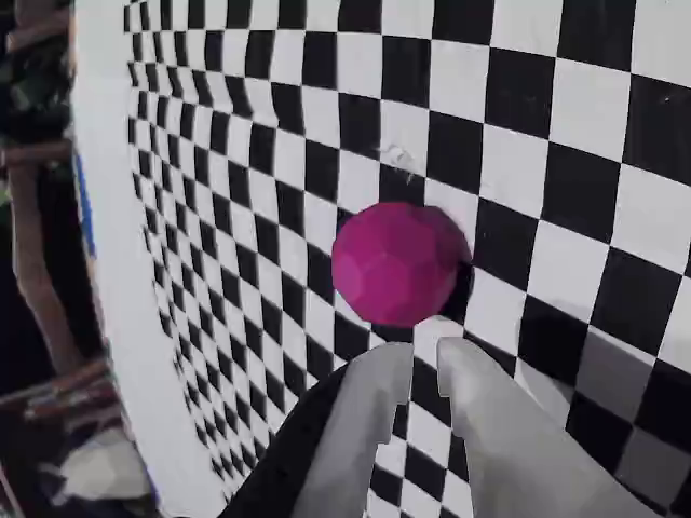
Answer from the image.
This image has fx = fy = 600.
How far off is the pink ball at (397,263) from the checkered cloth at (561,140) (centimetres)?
around 5.0 cm

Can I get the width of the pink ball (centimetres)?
around 3.9 cm

